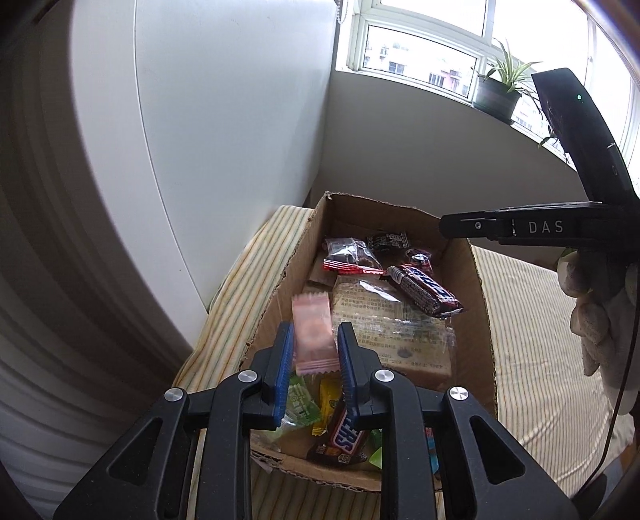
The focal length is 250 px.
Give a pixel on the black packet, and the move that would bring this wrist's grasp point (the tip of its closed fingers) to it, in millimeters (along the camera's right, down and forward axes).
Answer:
[386, 241], offset (81, -62, 141)

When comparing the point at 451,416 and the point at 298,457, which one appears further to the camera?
the point at 298,457

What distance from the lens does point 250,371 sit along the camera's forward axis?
3.13 inches

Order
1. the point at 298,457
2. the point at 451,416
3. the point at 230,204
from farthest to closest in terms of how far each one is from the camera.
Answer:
the point at 230,204, the point at 298,457, the point at 451,416

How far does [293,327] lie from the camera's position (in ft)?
0.408

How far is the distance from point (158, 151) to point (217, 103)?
0.069 meters

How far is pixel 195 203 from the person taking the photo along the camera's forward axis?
0.508ft

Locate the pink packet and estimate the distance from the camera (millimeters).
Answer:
[312, 336], 123 millimeters

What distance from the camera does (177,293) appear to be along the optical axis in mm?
141

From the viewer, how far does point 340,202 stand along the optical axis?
26.9cm

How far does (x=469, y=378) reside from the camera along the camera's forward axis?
153 millimetres

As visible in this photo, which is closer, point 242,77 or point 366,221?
point 242,77

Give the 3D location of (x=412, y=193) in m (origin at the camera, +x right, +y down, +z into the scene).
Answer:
(0.301, -0.223, 0.704)

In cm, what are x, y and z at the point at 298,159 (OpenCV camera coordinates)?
(-3.3, -19.8, 42.9)

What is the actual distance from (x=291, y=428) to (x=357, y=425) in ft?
0.357

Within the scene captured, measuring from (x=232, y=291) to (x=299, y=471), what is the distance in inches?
6.73

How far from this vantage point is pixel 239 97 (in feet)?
0.543

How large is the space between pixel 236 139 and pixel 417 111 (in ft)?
1.877

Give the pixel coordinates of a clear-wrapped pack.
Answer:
(384, 320)

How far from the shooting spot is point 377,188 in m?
0.721
